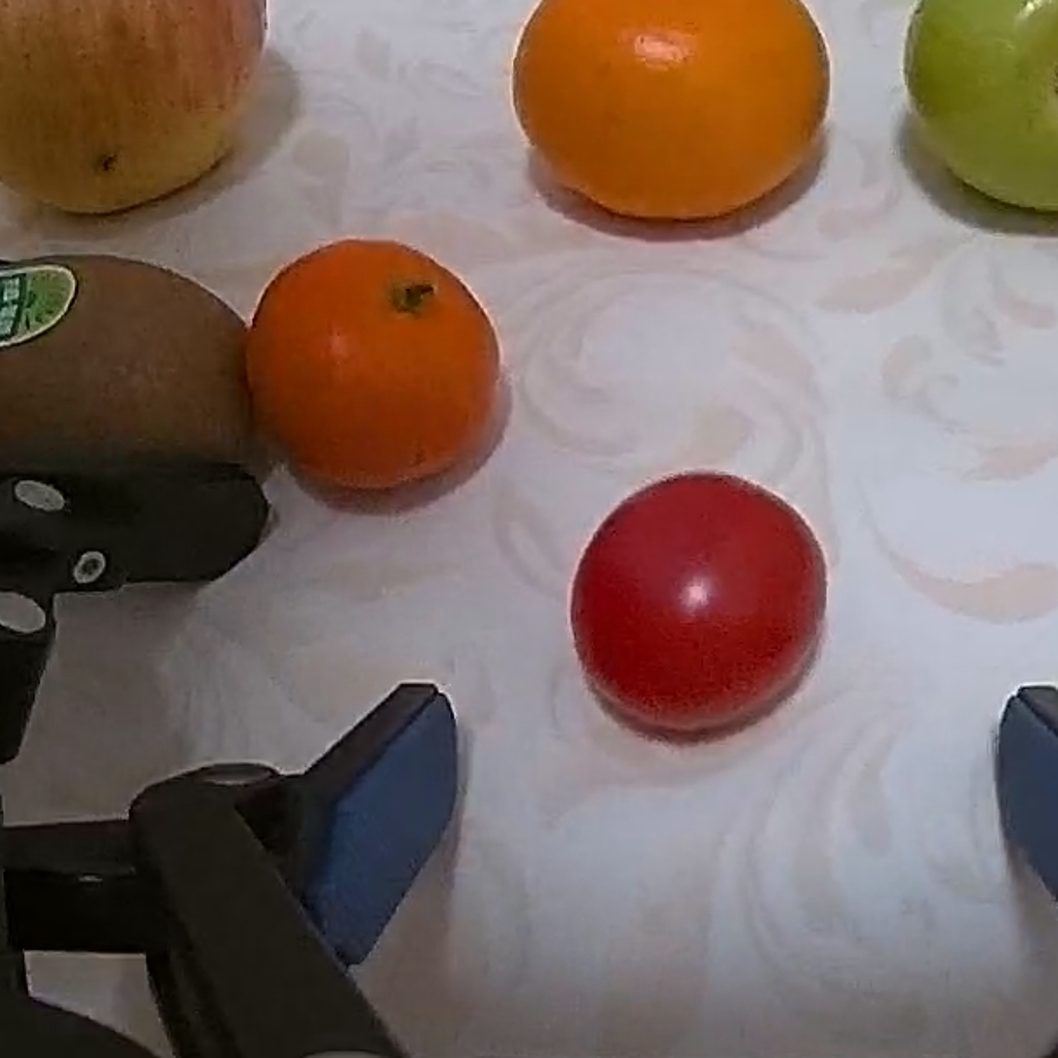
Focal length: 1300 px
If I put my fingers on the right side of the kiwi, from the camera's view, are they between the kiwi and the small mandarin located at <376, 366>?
yes
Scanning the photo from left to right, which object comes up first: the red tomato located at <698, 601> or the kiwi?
the kiwi
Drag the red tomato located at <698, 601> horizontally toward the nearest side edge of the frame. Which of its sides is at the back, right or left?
left
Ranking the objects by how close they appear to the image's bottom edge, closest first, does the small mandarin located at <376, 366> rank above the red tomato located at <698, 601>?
no
